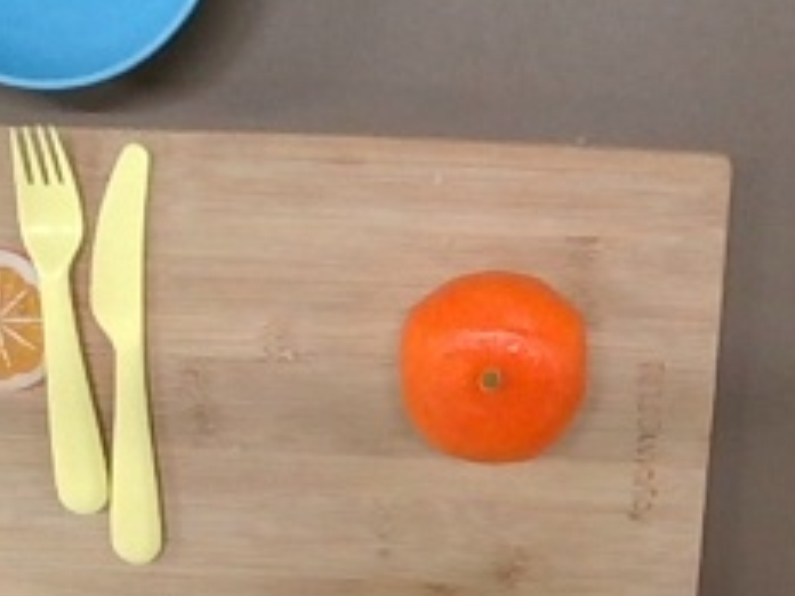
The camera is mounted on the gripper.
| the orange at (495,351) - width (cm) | 6.7 |
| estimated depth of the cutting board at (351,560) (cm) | 56.7 |
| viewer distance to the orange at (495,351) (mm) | 483 |
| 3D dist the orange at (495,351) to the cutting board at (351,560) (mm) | 132 |
